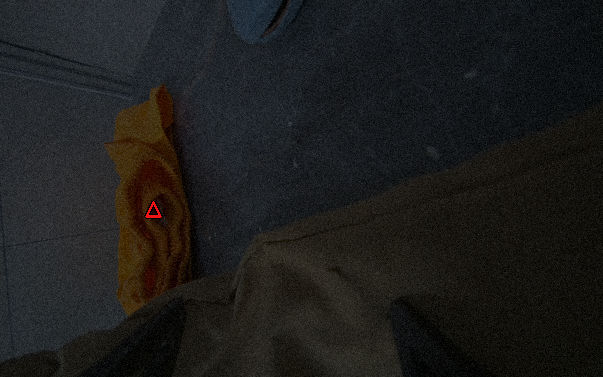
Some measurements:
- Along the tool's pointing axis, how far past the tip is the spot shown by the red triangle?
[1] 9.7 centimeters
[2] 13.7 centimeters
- [2]
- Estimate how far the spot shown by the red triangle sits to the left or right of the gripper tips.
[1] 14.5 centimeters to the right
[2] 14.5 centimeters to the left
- [2]
